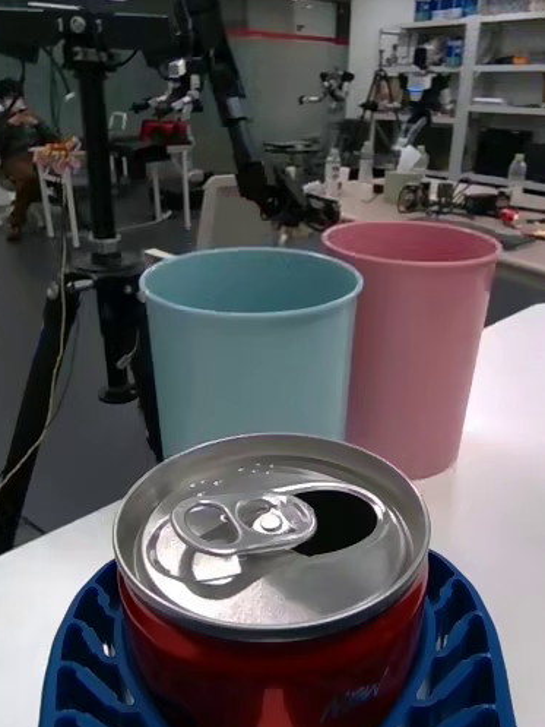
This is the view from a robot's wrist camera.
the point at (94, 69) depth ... 0.694 m
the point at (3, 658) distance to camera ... 0.389 m
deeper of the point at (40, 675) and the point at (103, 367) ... The point at (103, 367)
